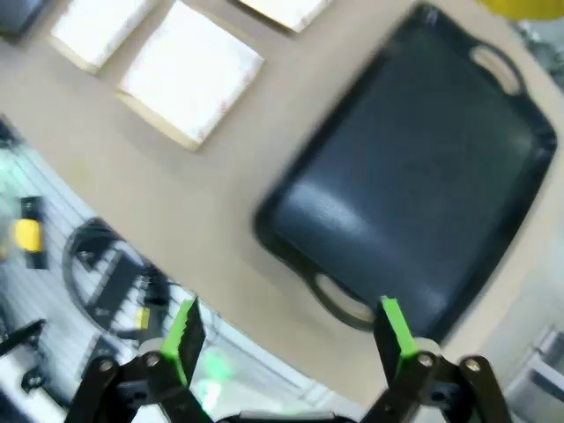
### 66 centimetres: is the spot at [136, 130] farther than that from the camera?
No

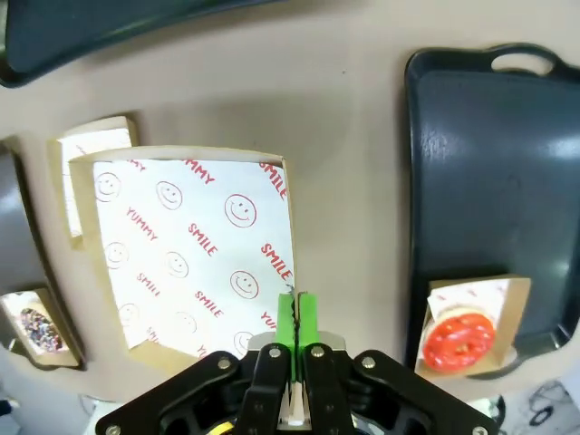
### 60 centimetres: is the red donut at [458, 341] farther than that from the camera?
No

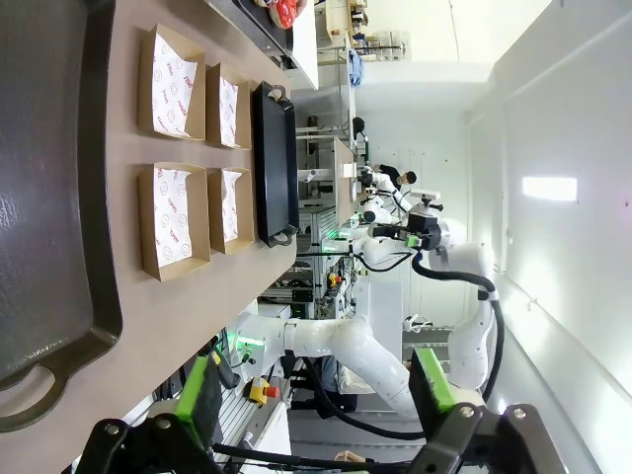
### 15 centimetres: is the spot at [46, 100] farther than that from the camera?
Yes

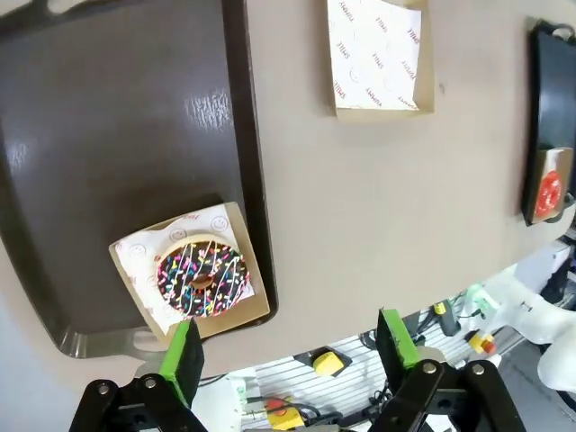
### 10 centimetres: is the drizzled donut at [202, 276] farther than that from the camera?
Yes

